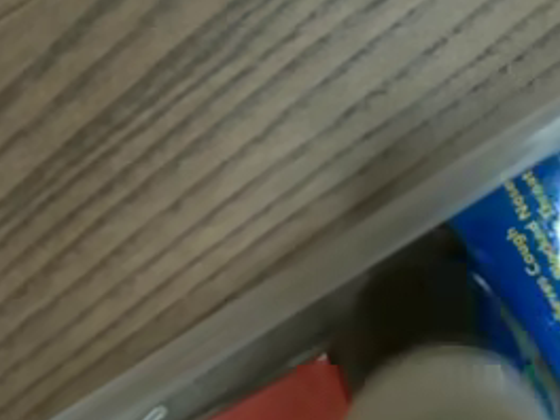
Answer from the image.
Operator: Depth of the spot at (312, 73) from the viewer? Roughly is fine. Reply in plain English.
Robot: The spot at (312, 73) lies at roughly 192 mm from the camera.
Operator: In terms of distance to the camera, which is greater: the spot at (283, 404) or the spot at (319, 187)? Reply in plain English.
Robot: Of the spot at (283, 404) and the spot at (319, 187), the one farther from the camera is the spot at (319, 187).
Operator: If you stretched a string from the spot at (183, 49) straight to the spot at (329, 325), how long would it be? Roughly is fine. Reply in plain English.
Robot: In the real scene, the spot at (183, 49) and the spot at (329, 325) are separated by 85 mm, point to point.
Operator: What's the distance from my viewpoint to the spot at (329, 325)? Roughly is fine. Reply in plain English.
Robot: Looking through the camera, the spot at (329, 325) is about 196 mm away.
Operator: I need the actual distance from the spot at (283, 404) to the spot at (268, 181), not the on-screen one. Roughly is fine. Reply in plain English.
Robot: Straight-line distance, the spot at (283, 404) to the spot at (268, 181): 63 mm.
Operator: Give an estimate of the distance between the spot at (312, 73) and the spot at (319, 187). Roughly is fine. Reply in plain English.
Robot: The estimated distance from the spot at (319, 187) to the spot at (312, 73) is 31 mm.
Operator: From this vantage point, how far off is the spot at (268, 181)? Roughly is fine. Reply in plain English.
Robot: Looking through the camera, the spot at (268, 181) is about 197 mm away.
